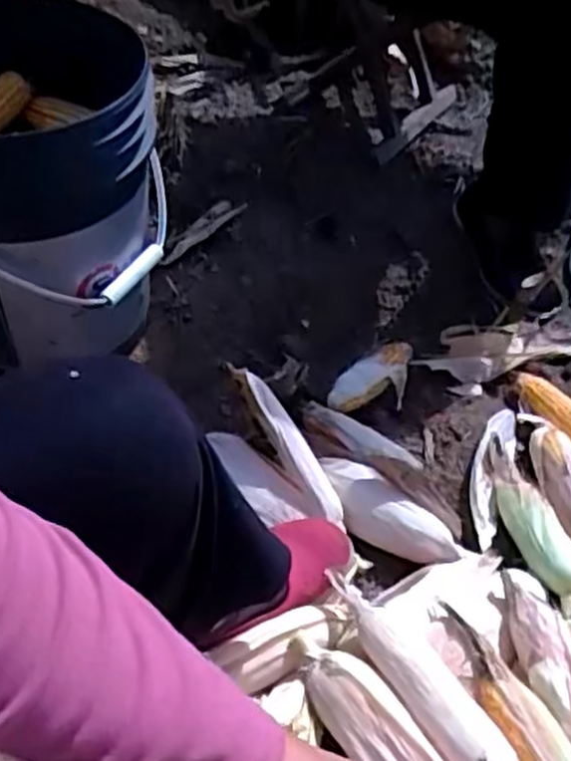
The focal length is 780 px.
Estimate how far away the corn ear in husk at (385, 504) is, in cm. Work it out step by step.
Edges: (320, 458), (454, 561)
Real span ≈ 19.0 cm
Apparent span = sqrt((454 - 320)^2 + (561 - 458)^2) = 169 px
Distance = focal length * real span / apparent span = 780 * 19.0 / 169 = 87.7 cm
